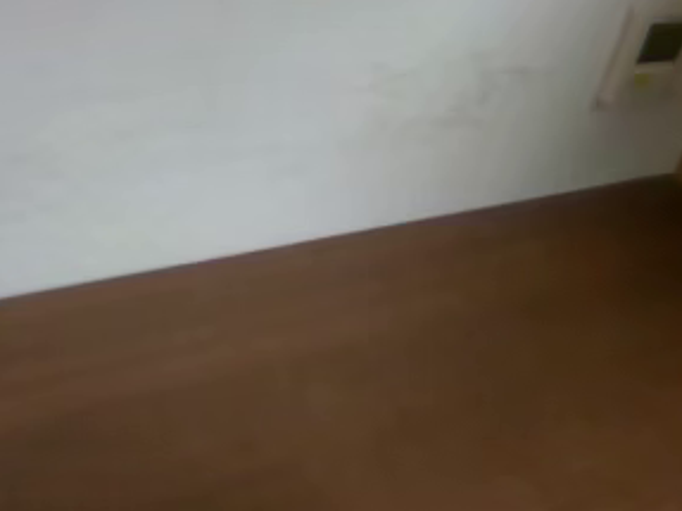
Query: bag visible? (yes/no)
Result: No.
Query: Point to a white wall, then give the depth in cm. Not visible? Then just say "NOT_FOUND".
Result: (x=48, y=72), 59.7 centimetres
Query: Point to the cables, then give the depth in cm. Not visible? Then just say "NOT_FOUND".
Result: NOT_FOUND
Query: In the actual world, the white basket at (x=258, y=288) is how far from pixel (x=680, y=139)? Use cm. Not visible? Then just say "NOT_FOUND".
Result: NOT_FOUND
